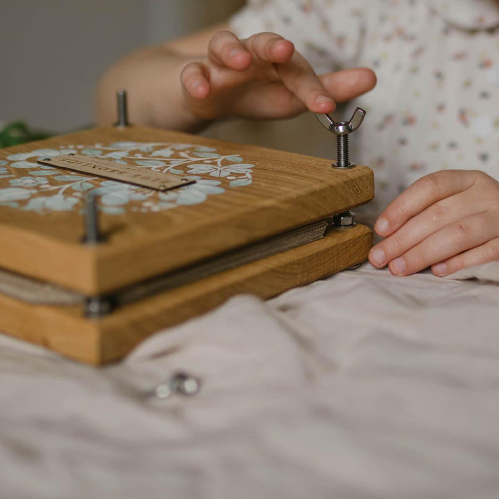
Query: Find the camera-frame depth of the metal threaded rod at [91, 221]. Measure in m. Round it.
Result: The depth is 0.36 m.
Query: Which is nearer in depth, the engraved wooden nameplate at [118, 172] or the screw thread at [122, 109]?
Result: It looks like the engraved wooden nameplate is nearer.
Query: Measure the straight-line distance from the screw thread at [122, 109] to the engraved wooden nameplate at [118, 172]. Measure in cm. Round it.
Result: roughly 11 cm
